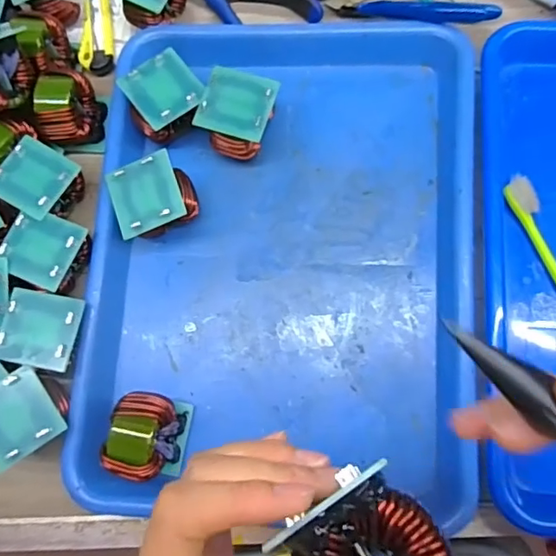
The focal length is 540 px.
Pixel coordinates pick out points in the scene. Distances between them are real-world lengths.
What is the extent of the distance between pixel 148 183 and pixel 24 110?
107 millimetres

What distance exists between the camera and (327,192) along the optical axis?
379 mm

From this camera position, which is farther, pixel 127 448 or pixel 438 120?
pixel 438 120

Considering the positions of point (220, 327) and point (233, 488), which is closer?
point (233, 488)

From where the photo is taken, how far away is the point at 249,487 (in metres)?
0.161

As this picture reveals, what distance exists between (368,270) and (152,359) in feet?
0.516

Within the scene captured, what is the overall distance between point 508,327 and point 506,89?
0.171m

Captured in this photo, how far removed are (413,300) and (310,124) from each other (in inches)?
5.71

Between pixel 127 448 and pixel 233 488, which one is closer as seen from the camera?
pixel 233 488

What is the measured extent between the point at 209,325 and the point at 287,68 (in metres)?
0.195

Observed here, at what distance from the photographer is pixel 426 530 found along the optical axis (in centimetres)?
16.2

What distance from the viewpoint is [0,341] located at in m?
0.328

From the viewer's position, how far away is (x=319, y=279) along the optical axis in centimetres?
36.9

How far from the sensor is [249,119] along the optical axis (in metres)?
0.347

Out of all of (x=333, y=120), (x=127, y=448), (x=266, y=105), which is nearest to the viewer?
(x=127, y=448)

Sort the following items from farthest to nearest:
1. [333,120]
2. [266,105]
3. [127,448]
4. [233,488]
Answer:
[333,120] > [266,105] > [127,448] > [233,488]

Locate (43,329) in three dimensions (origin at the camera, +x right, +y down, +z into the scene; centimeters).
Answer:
(-14.4, 3.1, 33.2)

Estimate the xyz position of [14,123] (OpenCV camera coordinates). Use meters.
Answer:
(-0.177, -0.104, 0.363)

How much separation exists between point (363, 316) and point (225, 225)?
0.114 metres

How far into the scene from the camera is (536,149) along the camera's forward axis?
1.245 ft

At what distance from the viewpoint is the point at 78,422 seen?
0.335 m

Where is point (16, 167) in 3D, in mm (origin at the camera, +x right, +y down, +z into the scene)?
(-171, -72, 355)

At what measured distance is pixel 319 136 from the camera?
38.6cm
